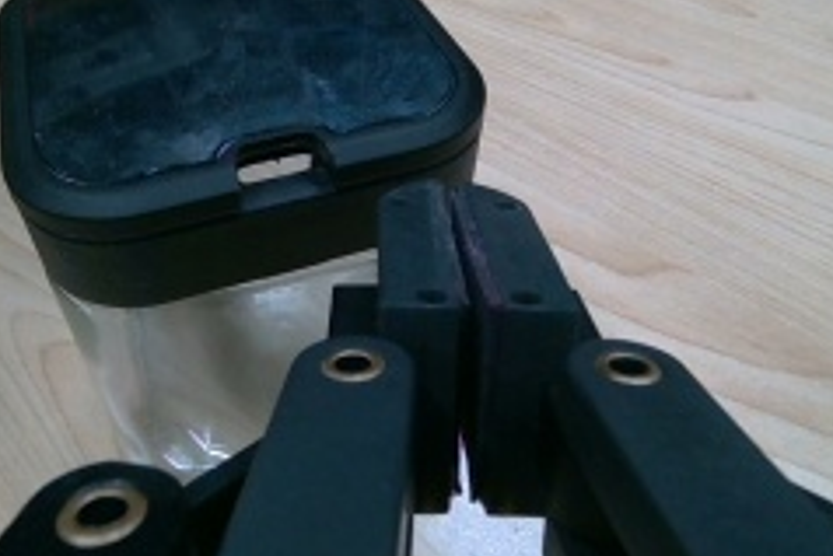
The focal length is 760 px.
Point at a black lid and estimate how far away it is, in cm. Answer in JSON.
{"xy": [208, 54], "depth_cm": 12.3}
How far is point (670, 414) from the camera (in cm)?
6.5
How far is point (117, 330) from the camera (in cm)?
12.0
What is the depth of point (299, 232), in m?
0.102
